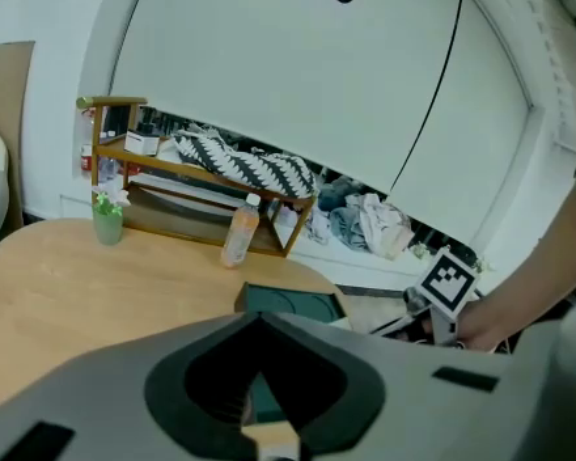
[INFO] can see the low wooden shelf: Yes.
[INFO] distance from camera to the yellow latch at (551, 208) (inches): Yellow latch not visible.
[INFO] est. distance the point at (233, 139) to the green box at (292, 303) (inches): 36
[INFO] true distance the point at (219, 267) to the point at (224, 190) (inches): 28
